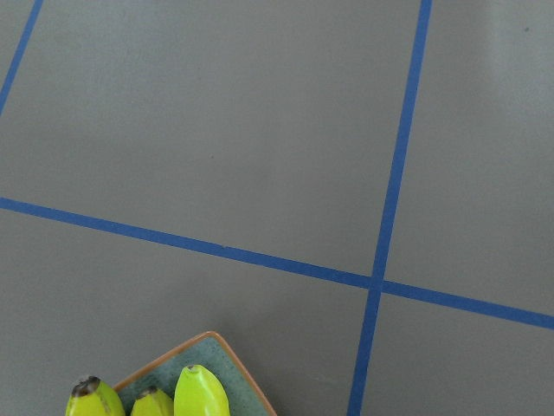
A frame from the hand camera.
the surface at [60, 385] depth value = 0.350m.
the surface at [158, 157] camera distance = 0.380m.
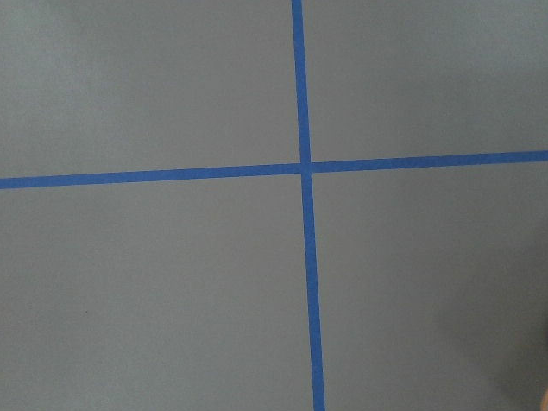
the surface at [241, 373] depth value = 0.359m.
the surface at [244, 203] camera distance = 0.372m.
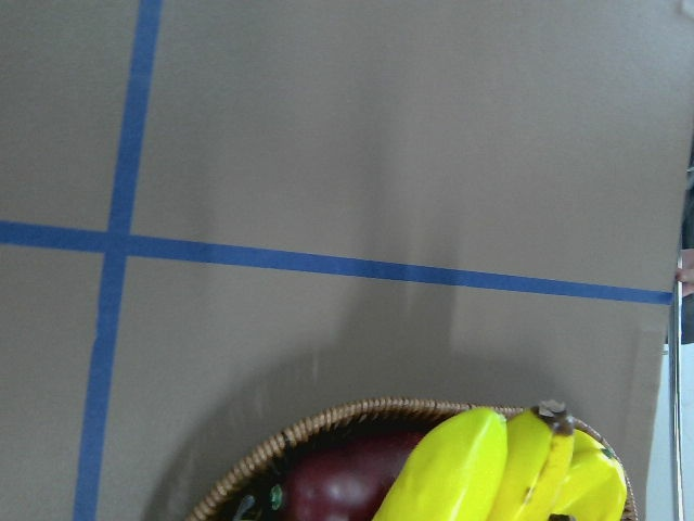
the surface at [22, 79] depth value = 0.217m.
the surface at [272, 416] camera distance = 0.271m.
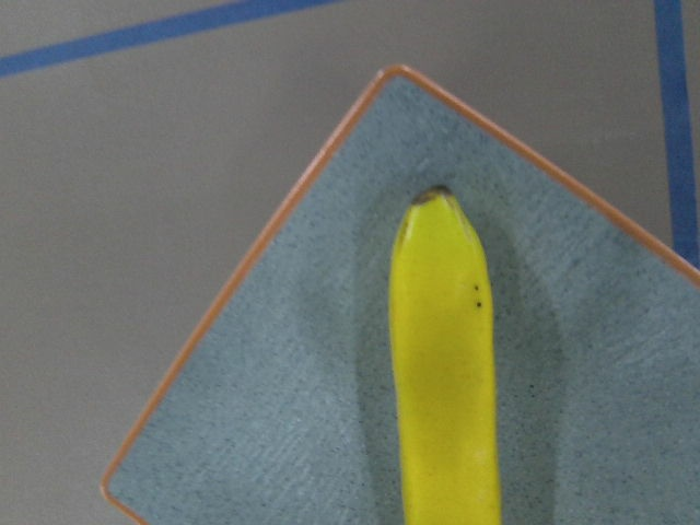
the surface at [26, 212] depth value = 0.283m.
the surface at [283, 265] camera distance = 0.197m.
